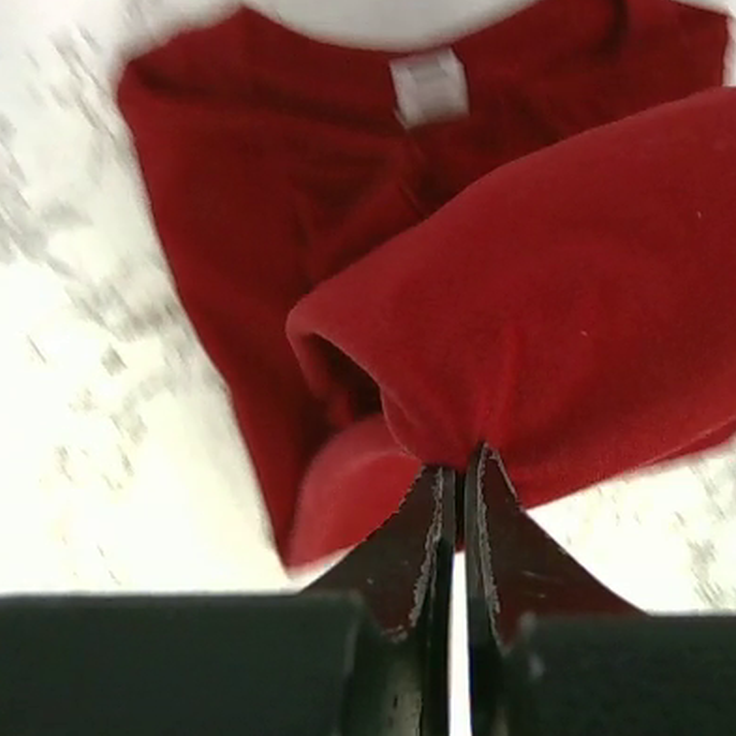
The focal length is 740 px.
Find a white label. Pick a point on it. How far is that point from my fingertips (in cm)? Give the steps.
Where the fingertips would meet: at (460, 463), depth ~ 14.9 cm
White label: at (431, 79), depth ~ 27.1 cm
Forward = object depth - fingertip depth = 27.1 - 14.9 = 12.2 cm
Right of the fingertips ~ -1.2 cm
Down from the fingertips ~ -12.7 cm
Distance = sqrt(forward**2 + right**2 + down**2) = sqrt(12.2**2 + (-1.2)**2 + (-12.7)**2) = 17.7 cm
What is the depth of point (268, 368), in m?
0.28
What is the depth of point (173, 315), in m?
0.26
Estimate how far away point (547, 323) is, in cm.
15.1
